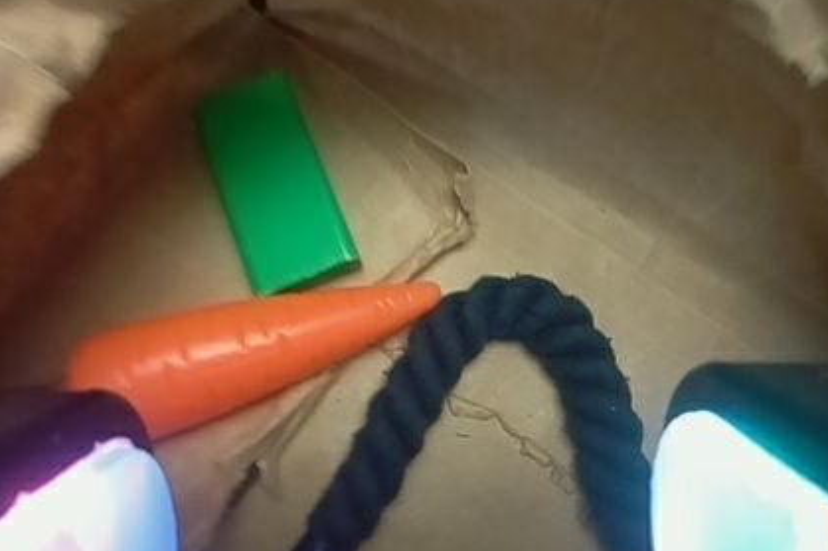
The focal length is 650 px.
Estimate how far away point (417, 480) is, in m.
0.172
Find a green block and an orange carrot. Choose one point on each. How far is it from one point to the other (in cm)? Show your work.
Green block: pixel (283, 212), depth ~ 17.8 cm
Orange carrot: pixel (186, 370), depth ~ 15.7 cm
Difference across the image ~ 4.3 cm
Depth difference = 17.8 - 15.7 = 2.1 cm
Straight-line distance = sqrt(difference across the image**2 + depth difference**2) = sqrt(4.3**2 + 2.1**2) = 4.8 cm
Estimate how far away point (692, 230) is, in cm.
18.8
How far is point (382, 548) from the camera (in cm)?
16.7
